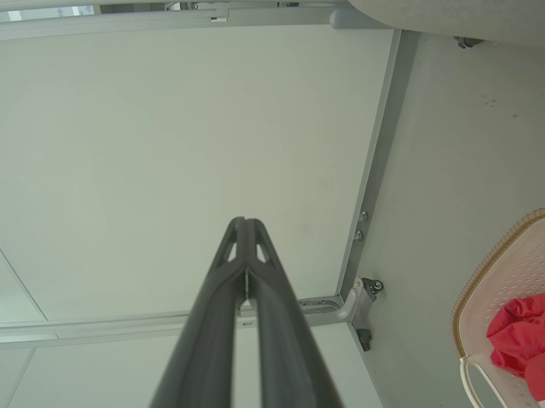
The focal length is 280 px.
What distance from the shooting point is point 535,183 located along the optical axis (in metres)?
0.486

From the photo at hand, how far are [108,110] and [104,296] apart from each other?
697mm

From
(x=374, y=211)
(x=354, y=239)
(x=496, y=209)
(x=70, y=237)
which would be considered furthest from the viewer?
(x=354, y=239)

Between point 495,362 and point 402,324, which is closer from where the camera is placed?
point 495,362

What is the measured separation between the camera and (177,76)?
2.097ft

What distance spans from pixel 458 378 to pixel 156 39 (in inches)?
40.74

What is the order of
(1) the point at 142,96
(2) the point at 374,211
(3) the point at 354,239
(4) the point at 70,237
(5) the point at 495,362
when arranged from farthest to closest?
(3) the point at 354,239
(2) the point at 374,211
(4) the point at 70,237
(1) the point at 142,96
(5) the point at 495,362

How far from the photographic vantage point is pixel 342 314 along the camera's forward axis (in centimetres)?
103.5

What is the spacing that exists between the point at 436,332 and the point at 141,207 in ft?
2.823

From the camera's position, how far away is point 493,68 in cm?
53.4

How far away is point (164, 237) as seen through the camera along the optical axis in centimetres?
87.5

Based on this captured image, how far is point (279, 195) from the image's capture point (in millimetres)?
870

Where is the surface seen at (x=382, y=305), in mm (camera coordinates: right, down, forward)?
(363, 338, 972)

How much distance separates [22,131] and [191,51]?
0.478 meters

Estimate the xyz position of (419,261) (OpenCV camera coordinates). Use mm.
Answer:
(383, 152, 781)

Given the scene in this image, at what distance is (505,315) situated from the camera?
0.440m

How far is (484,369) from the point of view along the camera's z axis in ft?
1.445

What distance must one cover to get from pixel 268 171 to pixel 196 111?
0.861 ft

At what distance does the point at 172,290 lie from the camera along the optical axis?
1.005 m

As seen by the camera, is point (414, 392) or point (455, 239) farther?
point (414, 392)

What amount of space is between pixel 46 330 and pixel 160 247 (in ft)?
1.966

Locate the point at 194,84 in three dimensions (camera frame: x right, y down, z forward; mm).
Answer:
(-189, -292, 655)

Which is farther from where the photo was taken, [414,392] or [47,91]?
[414,392]
